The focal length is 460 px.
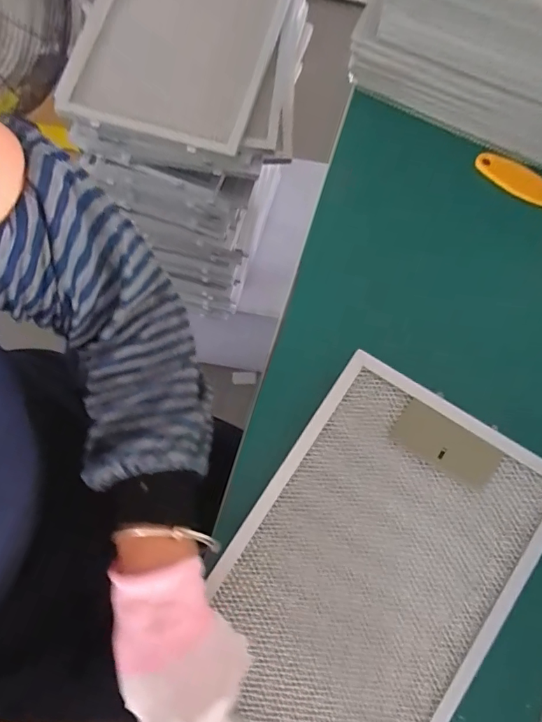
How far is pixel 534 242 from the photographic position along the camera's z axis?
0.546 metres

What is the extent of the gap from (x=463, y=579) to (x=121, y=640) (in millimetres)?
261

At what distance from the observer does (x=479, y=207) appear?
542 millimetres

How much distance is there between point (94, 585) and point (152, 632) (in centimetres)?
20.7

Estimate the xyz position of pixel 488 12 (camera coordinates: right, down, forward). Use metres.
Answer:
(0.169, -0.260, 0.465)

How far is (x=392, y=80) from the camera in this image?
52.7 cm

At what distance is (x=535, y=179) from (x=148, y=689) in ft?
1.792

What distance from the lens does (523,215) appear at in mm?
529

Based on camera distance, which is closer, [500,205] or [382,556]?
[382,556]

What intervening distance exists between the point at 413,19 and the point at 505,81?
9.8 cm

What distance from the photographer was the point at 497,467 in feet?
1.213

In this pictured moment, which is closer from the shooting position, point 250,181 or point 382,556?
point 382,556

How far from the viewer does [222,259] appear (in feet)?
2.823

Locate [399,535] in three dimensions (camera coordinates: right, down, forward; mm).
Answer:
(103, 146, 350)

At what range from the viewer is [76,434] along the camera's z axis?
1.418 ft

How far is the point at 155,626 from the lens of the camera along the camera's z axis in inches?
9.66

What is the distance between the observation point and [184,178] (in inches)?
26.57

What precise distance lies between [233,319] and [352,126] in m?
0.522

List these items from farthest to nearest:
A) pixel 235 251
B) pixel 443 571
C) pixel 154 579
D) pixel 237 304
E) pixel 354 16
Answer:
pixel 354 16 → pixel 237 304 → pixel 235 251 → pixel 443 571 → pixel 154 579

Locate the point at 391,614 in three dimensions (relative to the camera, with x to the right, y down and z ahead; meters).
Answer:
(0.093, 0.200, 0.323)

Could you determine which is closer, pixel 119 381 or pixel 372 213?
pixel 119 381

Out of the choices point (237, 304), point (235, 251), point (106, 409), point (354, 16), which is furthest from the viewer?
point (354, 16)

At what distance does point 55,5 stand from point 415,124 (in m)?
0.849
